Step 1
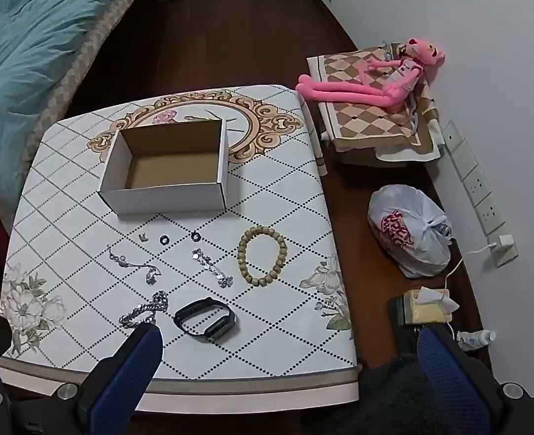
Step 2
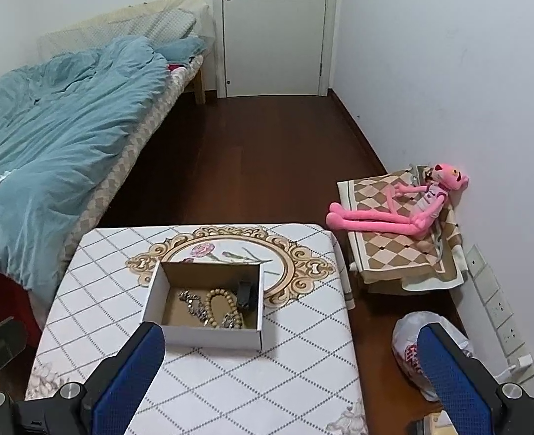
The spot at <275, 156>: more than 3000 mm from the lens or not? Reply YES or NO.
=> NO
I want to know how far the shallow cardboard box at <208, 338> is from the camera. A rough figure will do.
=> about 416 mm
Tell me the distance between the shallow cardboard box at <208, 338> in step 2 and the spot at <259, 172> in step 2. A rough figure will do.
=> about 1250 mm
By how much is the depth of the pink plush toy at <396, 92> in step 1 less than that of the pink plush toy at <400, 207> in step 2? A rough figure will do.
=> 264 mm
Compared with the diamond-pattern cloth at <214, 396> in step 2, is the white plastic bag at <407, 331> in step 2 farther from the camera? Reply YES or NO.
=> YES
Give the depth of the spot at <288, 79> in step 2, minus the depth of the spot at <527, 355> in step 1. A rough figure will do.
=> 1878 mm
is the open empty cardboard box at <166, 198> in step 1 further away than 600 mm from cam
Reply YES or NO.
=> NO
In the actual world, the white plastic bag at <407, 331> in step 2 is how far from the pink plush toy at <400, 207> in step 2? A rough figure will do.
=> about 444 mm
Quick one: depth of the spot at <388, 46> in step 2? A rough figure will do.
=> about 1248 mm
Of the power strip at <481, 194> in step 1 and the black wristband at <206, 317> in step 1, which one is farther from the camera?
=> the power strip
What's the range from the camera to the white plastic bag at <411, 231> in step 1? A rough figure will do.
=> about 719 mm
